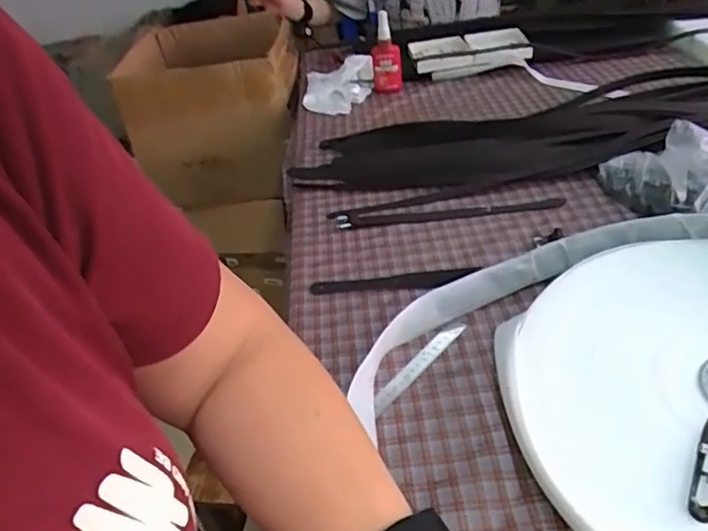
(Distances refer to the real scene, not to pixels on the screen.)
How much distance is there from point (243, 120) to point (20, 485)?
1.21m

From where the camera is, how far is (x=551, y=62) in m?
1.22

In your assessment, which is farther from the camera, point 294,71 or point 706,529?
point 294,71

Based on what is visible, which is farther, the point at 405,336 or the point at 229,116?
the point at 229,116

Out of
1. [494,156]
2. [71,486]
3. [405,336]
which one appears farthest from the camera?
[494,156]

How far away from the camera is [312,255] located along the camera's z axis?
0.80m

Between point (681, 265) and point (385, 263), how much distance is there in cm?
34.5

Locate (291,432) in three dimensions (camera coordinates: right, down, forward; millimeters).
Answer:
(-31, 82, 284)

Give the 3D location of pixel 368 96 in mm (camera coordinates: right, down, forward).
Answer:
(30, -353, 1206)

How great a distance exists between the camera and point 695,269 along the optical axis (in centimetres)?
61.6

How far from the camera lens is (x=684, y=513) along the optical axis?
429 mm

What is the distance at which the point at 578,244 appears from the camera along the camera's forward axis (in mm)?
678

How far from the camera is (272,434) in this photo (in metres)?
0.28

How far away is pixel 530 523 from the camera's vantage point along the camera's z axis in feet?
1.56

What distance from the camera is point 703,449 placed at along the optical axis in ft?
1.53

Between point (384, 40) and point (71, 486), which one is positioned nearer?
point (71, 486)

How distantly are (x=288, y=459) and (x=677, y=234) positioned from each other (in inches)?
22.48

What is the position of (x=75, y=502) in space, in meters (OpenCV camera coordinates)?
(-0.086, 0.073, 0.177)

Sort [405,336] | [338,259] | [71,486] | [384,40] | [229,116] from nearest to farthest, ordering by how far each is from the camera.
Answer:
[71,486] → [405,336] → [338,259] → [384,40] → [229,116]

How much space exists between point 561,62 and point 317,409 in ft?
3.86

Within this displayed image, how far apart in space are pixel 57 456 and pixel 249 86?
1141 mm

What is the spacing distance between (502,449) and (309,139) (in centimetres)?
73.4

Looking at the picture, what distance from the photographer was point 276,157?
1.32 m
